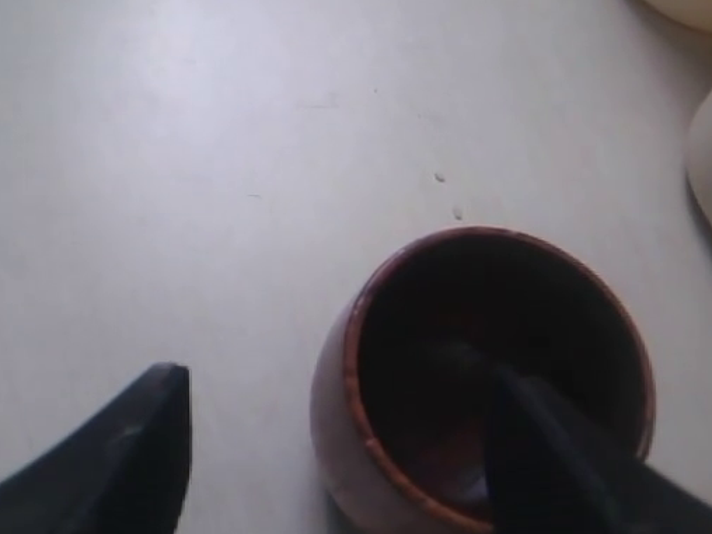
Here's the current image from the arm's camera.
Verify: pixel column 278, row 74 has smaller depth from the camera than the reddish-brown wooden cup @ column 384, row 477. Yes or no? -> no
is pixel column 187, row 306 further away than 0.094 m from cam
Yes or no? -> yes
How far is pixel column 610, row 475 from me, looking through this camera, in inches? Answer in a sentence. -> From where the picture was taken, pixel column 610, row 475 is about 3.3 in away.
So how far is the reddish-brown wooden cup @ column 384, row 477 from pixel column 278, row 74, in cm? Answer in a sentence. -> A straight line from the reddish-brown wooden cup @ column 384, row 477 to pixel column 278, row 74 would be 17.6 cm long.
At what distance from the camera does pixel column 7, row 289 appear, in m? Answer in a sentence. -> The estimated depth of pixel column 7, row 289 from the camera is 0.220 m.
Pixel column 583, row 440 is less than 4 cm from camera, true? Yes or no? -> no
